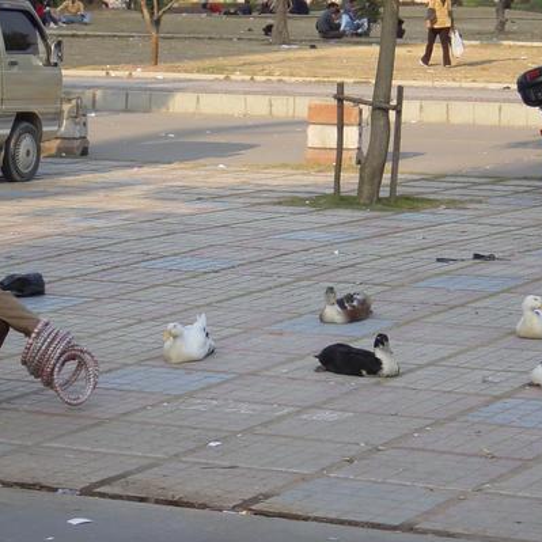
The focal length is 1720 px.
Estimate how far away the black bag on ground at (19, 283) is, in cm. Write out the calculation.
Edge pixels: (0, 286), (45, 284)
Physical size: about 29.9 cm
Apparent size = sqrt((45 - 0)^2 + (286 - 284)^2) = 45 px
Distance = focal length * physical size / apparent size = 1720 * 29.9 / 45 = 1142.8 cm
